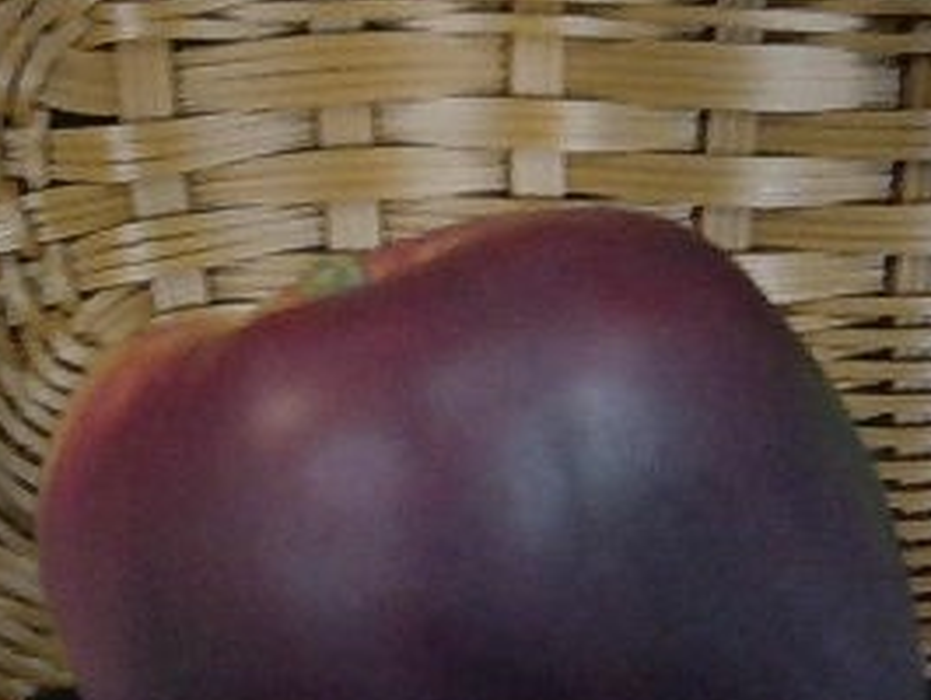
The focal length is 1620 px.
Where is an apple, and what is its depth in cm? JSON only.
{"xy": [481, 593], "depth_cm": 12.5}
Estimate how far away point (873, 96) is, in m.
0.269
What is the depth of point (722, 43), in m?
0.264
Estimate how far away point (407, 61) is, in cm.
25.9
